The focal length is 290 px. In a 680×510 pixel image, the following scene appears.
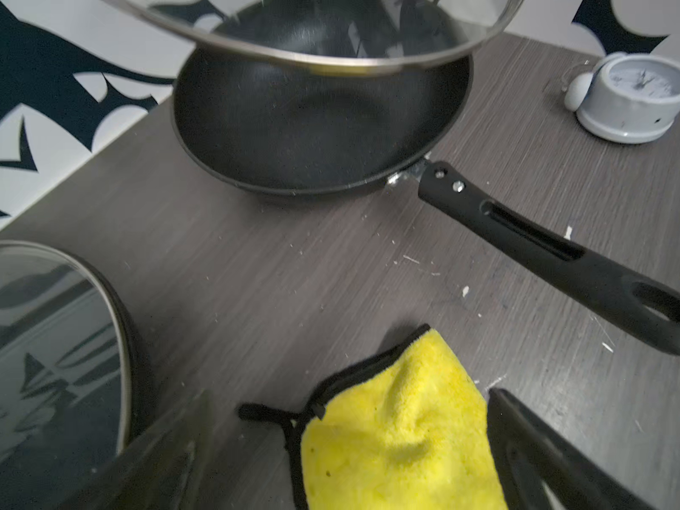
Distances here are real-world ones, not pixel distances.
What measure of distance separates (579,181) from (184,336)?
433mm

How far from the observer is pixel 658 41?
36.2 centimetres

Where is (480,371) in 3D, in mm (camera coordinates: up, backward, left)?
(-90, -239, -117)

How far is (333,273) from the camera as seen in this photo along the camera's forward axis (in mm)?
288

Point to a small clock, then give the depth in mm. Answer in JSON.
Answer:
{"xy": [634, 97], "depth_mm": 275}

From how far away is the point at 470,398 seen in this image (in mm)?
206

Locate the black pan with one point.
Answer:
(316, 132)

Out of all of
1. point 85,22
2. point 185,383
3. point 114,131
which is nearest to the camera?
point 185,383

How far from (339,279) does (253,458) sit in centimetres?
15.5

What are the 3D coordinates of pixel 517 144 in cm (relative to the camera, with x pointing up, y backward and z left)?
(12.3, -32.9, -21.0)

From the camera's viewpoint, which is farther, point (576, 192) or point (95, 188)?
point (95, 188)

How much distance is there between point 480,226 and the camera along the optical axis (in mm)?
182

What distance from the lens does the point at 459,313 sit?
25.9 cm

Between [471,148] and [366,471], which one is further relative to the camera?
[471,148]

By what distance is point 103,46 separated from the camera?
1.239 feet

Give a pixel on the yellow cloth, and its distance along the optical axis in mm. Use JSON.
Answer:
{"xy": [401, 433], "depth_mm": 199}

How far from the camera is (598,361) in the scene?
232 millimetres

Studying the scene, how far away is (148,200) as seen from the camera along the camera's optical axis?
358mm

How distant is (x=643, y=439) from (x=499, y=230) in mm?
190

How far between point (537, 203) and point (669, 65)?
0.19 meters
